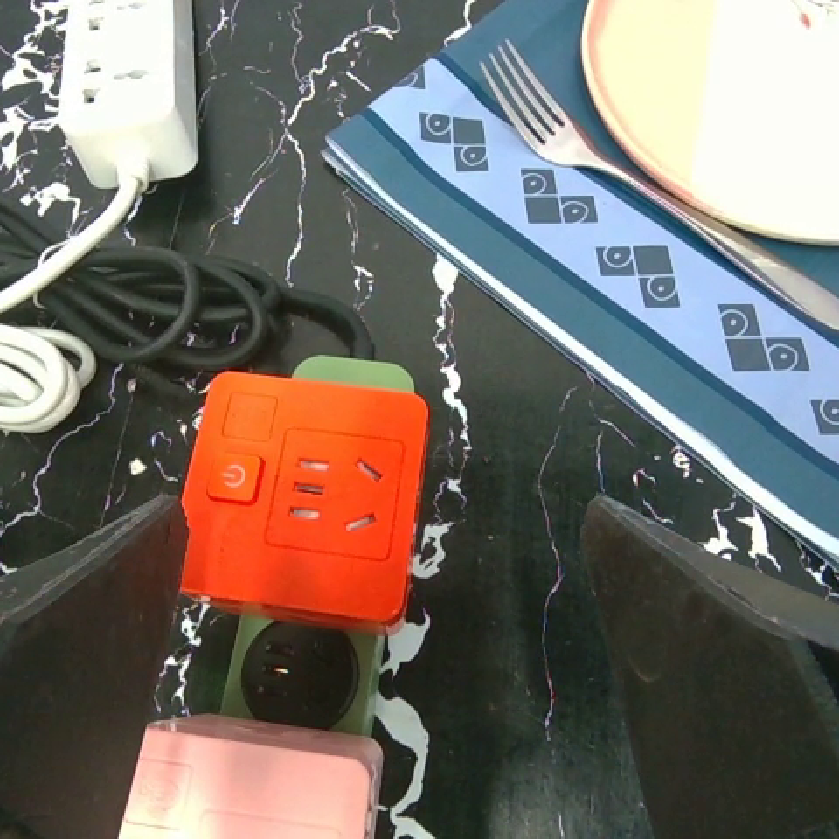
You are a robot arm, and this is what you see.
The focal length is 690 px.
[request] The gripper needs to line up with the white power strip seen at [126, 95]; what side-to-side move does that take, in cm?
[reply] From here, 10.8 cm left.
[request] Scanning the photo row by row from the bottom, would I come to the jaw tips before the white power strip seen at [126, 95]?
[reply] Yes.
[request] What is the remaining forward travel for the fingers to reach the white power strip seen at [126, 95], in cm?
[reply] Around 20.8 cm to go.
